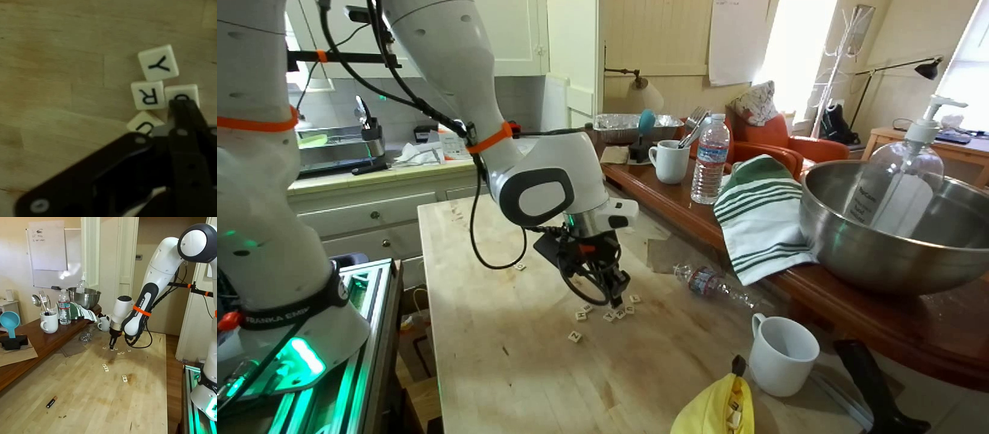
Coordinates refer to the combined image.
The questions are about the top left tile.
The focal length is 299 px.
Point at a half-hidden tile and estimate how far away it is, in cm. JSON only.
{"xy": [189, 90], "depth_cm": 16.9}
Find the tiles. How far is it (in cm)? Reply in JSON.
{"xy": [159, 62], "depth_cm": 16.3}
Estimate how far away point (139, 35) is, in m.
0.16
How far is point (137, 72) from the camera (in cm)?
17.4
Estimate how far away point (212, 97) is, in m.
0.17
